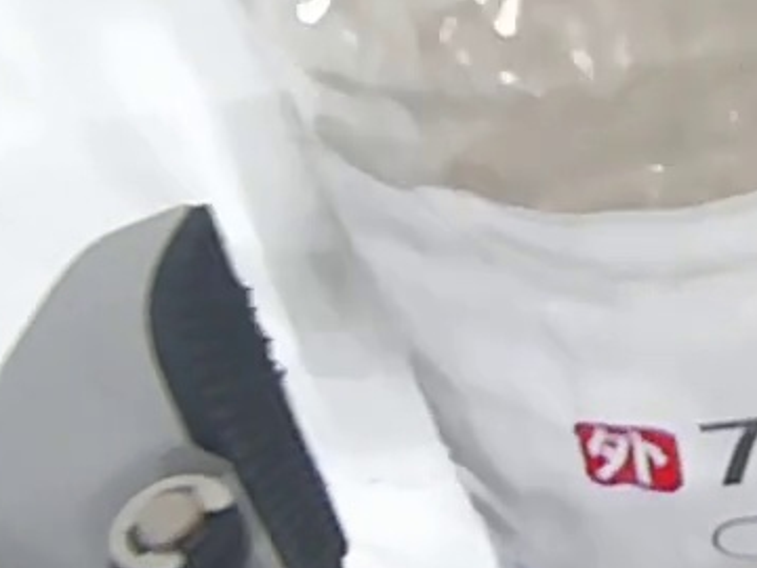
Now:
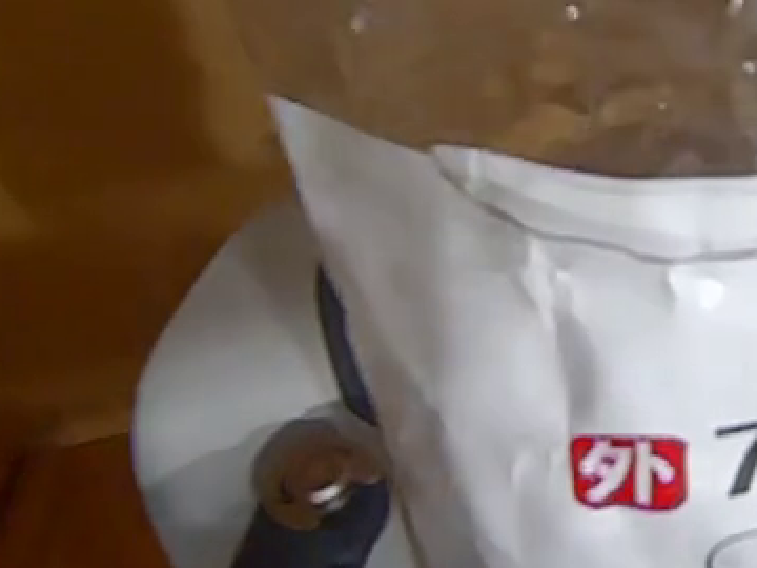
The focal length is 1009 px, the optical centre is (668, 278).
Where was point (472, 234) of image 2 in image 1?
moved
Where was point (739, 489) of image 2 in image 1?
moved
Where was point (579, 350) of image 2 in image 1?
moved
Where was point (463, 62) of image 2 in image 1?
moved
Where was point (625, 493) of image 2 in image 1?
moved
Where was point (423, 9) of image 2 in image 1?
moved
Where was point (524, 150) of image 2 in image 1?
moved
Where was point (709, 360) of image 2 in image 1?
moved
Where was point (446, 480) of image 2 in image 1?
moved
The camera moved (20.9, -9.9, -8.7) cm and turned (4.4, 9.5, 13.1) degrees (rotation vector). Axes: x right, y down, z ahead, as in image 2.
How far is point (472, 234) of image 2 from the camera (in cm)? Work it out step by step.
Match in image 1: it moved, so can't triangulate
Depth ≈ 6.3 cm
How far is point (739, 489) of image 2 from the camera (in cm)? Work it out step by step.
Match in image 1: it moved, so can't triangulate
Depth ≈ 7.3 cm
